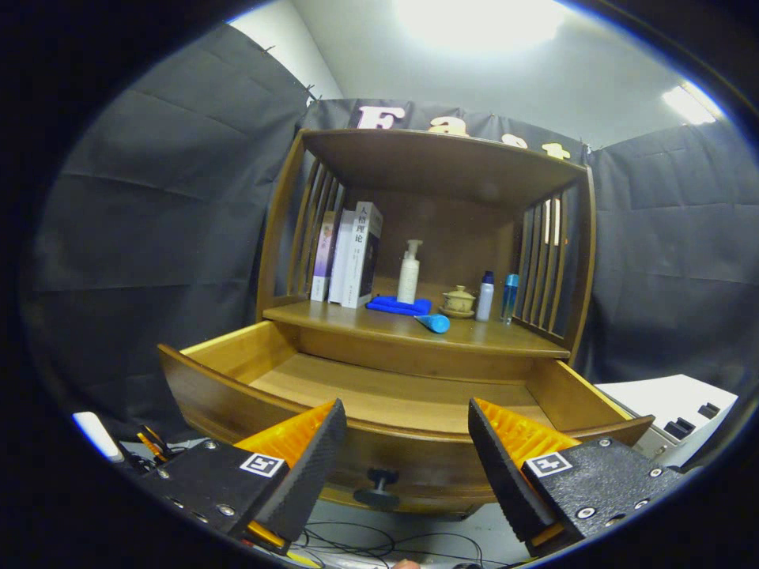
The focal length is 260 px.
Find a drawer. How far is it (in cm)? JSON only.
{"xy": [246, 378], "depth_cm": 31.7}
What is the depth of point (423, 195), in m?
0.68
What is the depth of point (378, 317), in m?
0.49
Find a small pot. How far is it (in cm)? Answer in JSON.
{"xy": [460, 299], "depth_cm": 58.1}
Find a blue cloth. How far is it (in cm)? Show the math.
Location: (383, 303)
Edges: (368, 303), (431, 308)
Size in the image = √((431 - 368)² + (308 - 303)²) = 63 px
Real size ≈ 13.8 cm
Distance from the camera = focal length · real size / size in the image = 260 · 13.8 / 63 = 57.0 cm
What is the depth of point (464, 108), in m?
1.17
